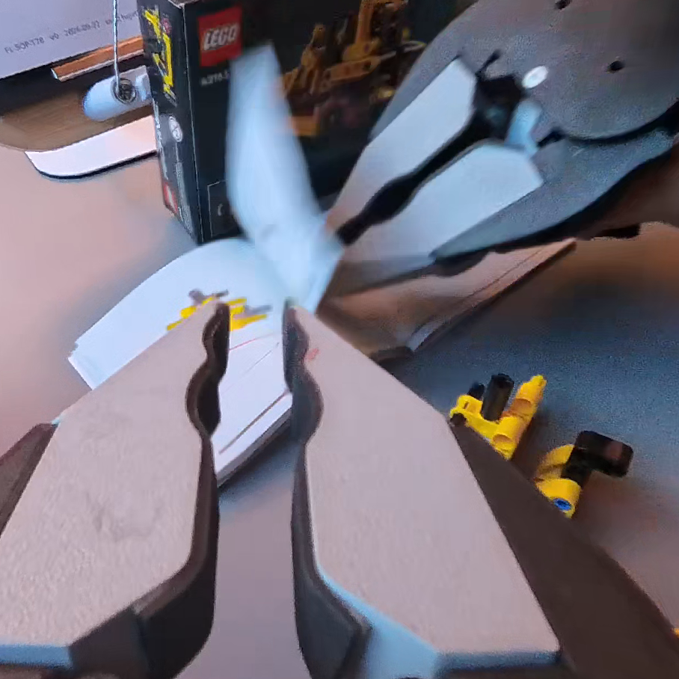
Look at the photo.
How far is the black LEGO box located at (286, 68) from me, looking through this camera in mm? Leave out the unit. 277
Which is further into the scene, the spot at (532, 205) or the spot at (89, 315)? spot at (89, 315)
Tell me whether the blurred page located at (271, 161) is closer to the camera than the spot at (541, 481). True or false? false
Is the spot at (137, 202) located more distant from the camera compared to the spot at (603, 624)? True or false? true
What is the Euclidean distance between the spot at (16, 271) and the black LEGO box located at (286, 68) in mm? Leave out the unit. 170
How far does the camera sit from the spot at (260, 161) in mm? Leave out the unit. 244
